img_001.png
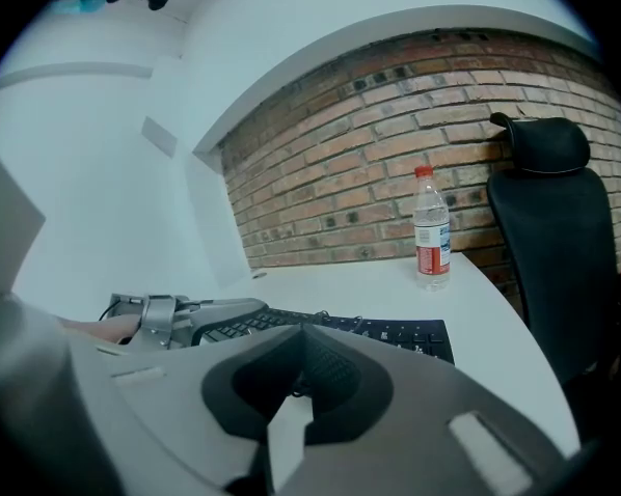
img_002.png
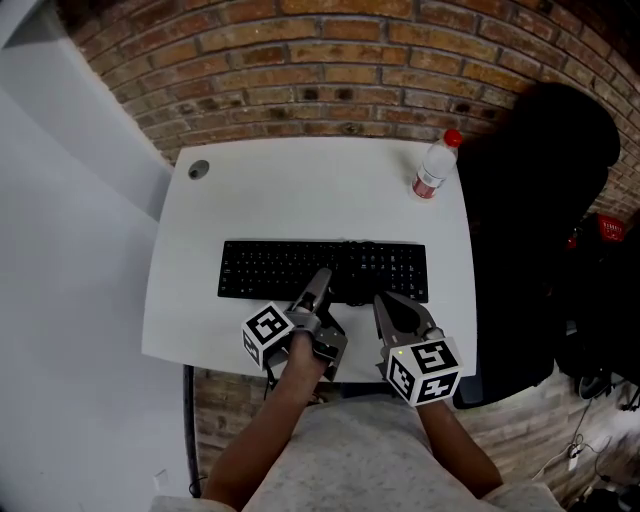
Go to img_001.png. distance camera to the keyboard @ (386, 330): 175 millimetres
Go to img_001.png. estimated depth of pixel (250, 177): 672 millimetres
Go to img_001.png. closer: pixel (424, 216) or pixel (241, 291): pixel (424, 216)
